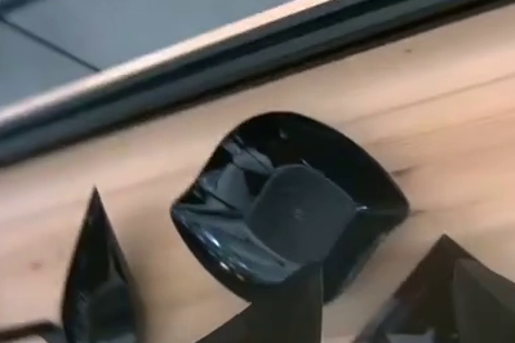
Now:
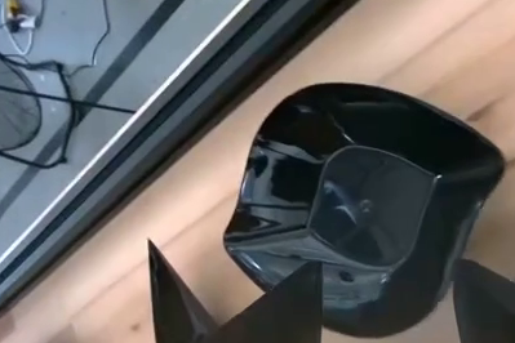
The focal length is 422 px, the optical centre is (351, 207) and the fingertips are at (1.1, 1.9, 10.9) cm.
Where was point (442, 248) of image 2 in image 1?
[350, 260]
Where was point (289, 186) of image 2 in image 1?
[241, 180]
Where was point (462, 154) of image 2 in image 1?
[382, 196]
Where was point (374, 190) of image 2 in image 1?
[309, 203]
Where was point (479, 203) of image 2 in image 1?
[383, 235]
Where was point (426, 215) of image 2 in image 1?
[343, 233]
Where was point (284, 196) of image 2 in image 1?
[233, 187]
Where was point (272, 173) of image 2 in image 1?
[232, 166]
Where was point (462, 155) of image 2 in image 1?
[381, 197]
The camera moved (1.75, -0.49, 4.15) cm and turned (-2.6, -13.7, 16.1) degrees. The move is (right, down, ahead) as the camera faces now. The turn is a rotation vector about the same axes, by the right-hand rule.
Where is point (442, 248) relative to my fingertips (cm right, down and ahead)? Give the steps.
Same point in image 1: (350, 260)
Lens distortion: small
Without the rotation = (350, 260) rotated by (2.6, 13.7, -16.1) degrees = (464, 226)
Shift in x = 464 - 442 = 22 px
Pixels from centre = 464 - 351 = 113 px
Depth = (focal length · move right - pixels from centre · move ahead) / shift = (422 · 1.75 - 113 · 4.15) / 22 = (738.5 - 468.95) / 22 = 269.55 / 22 = 12.3 cm
Right of the camera = (x - centre x) · depth / focal length = (442 - 351) · 12.3 / 422 = 2.7 cm
Down from the camera = (y - centre y) · depth / focal length = (248 - 207) · 12.3 / 422 = 1.2 cm
Offset = (right, down, depth) - fingertips = (2.7, 1.2, 12.3) - (1.1, 1.9, 10.9) = (1.6, -0.7, 1.4) cm
If I closed now, would that point be between the fingertips? maybe
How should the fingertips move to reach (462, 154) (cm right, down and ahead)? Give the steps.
Same point in image 1: (382, 196)
Lens distortion: small
Without the rotation = (382, 196) rotated by (2.6, 13.7, -16.1) degrees = (479, 153)
Shift in x = 479 - 462 = 17 px
Pixels from centre = 479 - 351 = 128 px
Depth = (focal length · move right - pixels from centre · move ahead) / shift = (422 · 1.75 - 128 · 4.15) / 17 = (738.5 - 531.2) / 17 = 207.3 / 17 = 12.2 cm
Right of the camera = (x - centre x) · depth / focal length = (462 - 351) · 12.2 / 422 = 3.2 cm
Down from the camera = (y - centre y) · depth / focal length = (154 - 207) · 12.2 / 422 = -1.5 cm
Offset = (right, down, depth) - fingertips = (3.2, -1.5, 12.2) - (1.1, 1.9, 10.9) = (2.1, -3.4, 1.3) cm
If I closed now, would that point be between the fingertips? no
